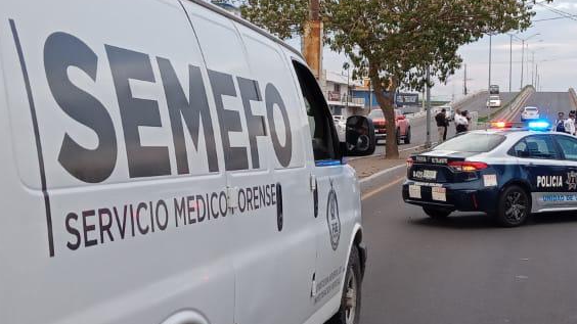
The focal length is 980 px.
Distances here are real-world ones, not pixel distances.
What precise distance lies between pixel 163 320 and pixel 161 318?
2 cm

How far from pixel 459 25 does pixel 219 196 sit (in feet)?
109

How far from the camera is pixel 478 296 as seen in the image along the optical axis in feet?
30.2

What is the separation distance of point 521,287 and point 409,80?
28.5 metres

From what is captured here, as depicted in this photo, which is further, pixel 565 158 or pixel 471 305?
pixel 565 158

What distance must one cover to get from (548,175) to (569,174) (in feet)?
1.56

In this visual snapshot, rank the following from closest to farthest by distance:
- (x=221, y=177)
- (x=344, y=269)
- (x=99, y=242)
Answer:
(x=99, y=242) < (x=221, y=177) < (x=344, y=269)

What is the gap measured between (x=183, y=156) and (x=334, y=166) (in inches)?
110

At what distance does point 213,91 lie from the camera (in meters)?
4.11

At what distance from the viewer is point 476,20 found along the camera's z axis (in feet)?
119

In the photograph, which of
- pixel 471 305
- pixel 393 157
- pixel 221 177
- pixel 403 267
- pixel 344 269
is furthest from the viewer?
pixel 393 157

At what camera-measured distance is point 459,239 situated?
13698 mm

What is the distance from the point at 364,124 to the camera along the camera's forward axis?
7009mm

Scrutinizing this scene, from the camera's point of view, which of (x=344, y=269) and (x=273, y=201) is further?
(x=344, y=269)

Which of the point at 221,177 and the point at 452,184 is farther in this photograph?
the point at 452,184

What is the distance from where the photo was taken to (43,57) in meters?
2.86

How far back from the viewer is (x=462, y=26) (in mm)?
36292

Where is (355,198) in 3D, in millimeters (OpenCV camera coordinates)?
(482, 264, 7045)

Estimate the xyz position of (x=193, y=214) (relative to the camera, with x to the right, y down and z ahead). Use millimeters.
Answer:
(-344, 194, 3673)

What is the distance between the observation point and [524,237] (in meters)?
13.9

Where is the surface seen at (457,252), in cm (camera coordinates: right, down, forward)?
(215, 115, 1229)

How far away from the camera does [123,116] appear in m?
3.21

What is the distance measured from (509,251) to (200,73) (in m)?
9.06
